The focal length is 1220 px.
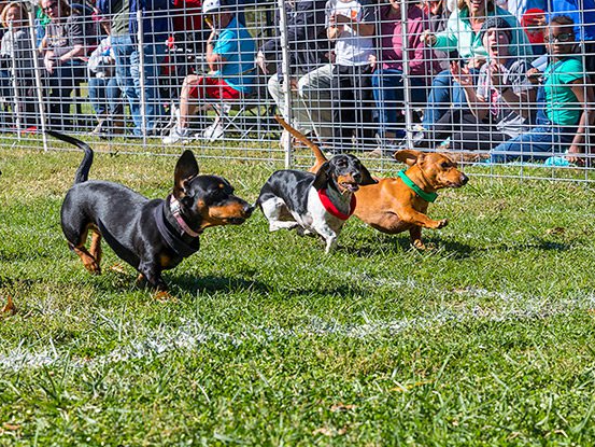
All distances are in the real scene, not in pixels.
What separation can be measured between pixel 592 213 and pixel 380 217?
1748 millimetres

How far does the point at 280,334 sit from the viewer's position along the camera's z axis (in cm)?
474

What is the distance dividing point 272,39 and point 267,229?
4.27 metres

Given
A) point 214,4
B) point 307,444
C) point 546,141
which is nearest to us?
point 307,444

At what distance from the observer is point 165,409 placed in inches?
146

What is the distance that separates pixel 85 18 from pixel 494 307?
902 centimetres

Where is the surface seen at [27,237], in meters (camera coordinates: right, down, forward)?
(-1.65, 0.09, 7.41)

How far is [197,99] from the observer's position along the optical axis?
1219 centimetres

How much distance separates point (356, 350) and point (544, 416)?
0.96m

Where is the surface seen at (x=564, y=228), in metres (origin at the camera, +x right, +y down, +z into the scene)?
(1.60, 0.03, 7.44)

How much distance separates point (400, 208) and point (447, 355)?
2.64 m

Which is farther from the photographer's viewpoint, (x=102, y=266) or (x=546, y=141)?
(x=546, y=141)

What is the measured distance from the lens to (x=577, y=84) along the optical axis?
31.6ft

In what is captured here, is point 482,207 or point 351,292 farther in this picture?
point 482,207

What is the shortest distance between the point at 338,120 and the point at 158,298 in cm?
622

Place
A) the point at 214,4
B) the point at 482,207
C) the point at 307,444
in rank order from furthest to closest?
the point at 214,4 > the point at 482,207 > the point at 307,444

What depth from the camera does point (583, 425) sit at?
3.54 meters

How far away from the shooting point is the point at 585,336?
4.60 m

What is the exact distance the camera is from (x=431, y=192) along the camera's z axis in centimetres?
704

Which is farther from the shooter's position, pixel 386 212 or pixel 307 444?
pixel 386 212

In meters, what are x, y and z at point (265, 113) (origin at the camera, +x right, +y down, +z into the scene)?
(-0.32, -1.08, 12.05)

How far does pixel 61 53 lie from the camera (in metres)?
13.7

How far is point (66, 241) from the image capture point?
725cm
